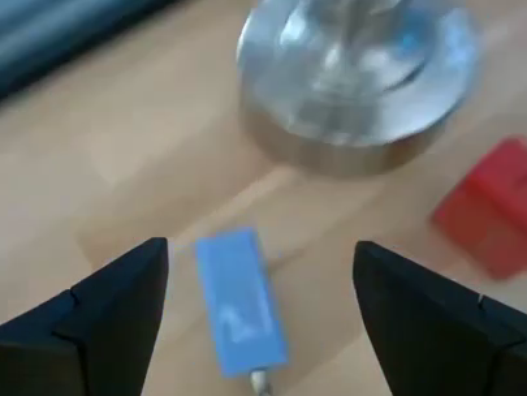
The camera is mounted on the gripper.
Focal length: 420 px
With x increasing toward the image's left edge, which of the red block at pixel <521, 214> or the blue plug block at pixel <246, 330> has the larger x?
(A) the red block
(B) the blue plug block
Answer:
(B) the blue plug block
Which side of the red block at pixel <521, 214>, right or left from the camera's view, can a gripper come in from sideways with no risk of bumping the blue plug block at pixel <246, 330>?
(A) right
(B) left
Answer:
(A) right
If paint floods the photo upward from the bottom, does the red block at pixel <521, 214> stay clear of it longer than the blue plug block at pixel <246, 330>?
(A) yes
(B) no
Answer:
(A) yes
